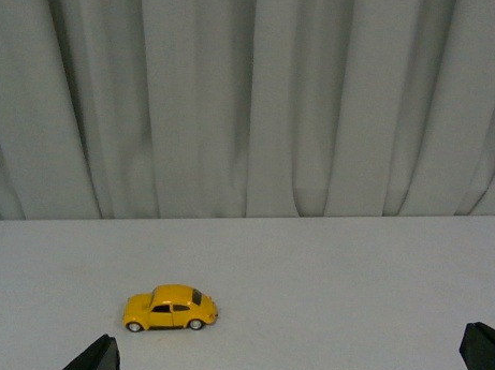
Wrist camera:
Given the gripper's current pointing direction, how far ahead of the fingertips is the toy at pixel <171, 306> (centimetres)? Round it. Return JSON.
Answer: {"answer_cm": 26}
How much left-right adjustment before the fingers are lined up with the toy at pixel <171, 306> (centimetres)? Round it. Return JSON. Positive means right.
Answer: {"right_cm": -8}
